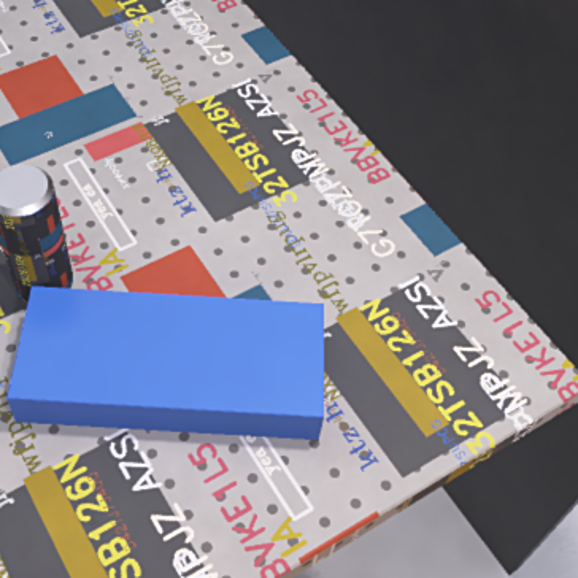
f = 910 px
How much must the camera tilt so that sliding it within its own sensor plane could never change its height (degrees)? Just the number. 34
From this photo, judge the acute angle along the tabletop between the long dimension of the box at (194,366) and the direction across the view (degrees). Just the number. 1
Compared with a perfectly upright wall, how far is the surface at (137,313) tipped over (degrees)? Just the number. 90
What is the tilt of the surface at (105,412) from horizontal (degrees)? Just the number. 89
